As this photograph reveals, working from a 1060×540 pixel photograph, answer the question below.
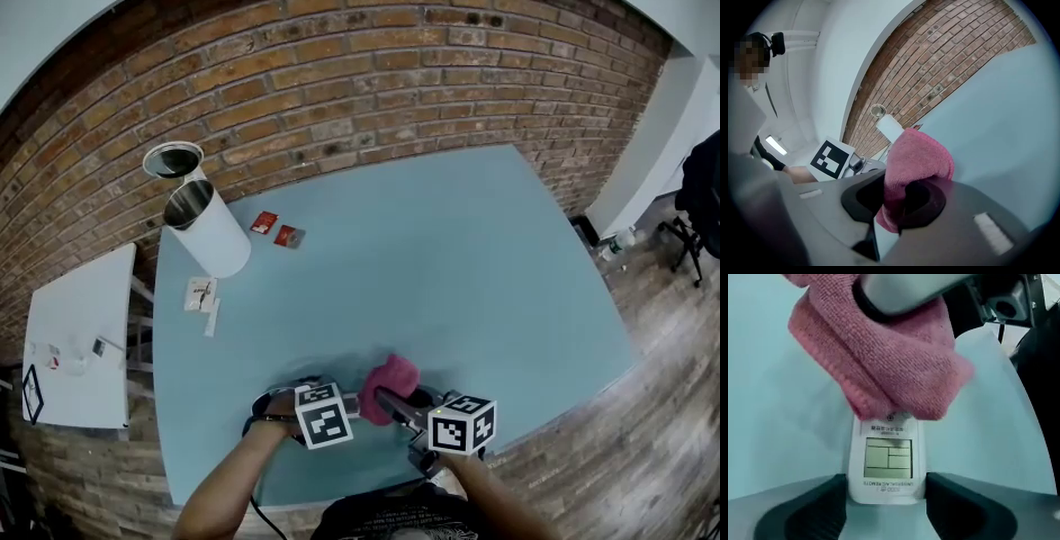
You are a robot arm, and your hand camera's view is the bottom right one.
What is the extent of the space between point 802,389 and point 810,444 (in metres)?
0.050

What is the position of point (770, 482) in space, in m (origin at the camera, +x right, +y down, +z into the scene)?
(-0.091, 0.058, 0.091)

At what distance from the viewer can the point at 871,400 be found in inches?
3.80

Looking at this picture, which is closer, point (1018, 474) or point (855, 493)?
point (855, 493)

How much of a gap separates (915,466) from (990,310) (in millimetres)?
163

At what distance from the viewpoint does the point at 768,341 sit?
142 mm

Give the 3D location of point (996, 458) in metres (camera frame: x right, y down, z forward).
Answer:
(0.094, 0.048, 0.126)

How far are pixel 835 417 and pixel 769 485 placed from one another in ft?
0.246

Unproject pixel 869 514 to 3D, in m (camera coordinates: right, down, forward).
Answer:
(-0.016, 0.074, 0.094)

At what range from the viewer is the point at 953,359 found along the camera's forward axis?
9.0cm

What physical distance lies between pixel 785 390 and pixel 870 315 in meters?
0.105

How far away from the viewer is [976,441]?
12.9 cm

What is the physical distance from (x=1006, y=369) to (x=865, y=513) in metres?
0.219

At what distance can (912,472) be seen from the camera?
0.073 m

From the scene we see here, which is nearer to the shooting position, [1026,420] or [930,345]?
[930,345]

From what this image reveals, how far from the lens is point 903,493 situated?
6.9cm

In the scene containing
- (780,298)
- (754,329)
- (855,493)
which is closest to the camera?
(855,493)

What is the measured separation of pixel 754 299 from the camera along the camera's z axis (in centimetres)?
17.6

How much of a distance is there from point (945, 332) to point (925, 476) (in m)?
0.086

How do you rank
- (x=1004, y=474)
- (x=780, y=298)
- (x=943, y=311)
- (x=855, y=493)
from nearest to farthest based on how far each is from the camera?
(x=855, y=493), (x=943, y=311), (x=1004, y=474), (x=780, y=298)

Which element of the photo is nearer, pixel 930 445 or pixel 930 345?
pixel 930 345

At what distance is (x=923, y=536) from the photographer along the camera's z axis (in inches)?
3.71

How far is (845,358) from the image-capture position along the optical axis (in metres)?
0.082
